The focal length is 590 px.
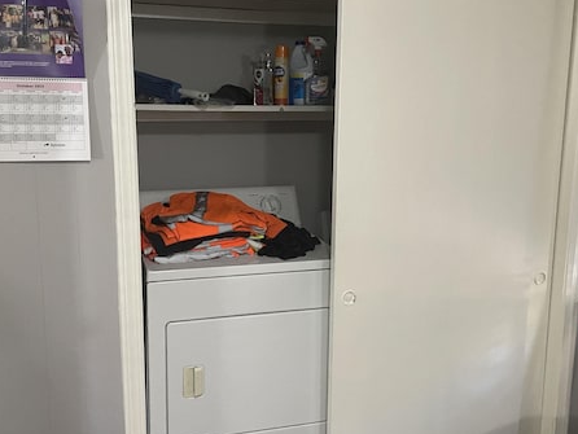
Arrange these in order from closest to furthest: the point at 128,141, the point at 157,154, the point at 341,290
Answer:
the point at 128,141 < the point at 341,290 < the point at 157,154

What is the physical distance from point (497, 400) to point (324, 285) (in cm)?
77

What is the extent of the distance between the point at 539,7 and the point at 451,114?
0.46 meters

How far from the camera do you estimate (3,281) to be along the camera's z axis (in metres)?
1.58

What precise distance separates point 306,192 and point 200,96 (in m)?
0.79

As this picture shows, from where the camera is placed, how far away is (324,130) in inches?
106

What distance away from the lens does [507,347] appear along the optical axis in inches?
84.5

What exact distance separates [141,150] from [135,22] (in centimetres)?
52

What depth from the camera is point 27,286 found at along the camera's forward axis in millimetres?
1604

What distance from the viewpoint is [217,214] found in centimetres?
222

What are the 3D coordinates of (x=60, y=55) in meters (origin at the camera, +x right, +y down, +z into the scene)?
(-0.58, -0.41, 1.50)

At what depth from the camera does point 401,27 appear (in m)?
1.79

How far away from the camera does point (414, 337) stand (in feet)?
6.60

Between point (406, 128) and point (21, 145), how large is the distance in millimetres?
1116

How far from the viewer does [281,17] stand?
8.01ft

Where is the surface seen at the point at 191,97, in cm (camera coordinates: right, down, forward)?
(-36, -44, 215)

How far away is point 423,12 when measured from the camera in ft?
5.92

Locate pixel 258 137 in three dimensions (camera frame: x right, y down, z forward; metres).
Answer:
(-0.13, -0.35, 2.59)

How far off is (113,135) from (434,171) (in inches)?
39.5

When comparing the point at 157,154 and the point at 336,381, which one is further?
the point at 157,154

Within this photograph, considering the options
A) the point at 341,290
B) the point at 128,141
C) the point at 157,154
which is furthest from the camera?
the point at 157,154

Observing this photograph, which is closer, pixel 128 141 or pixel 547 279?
pixel 128 141
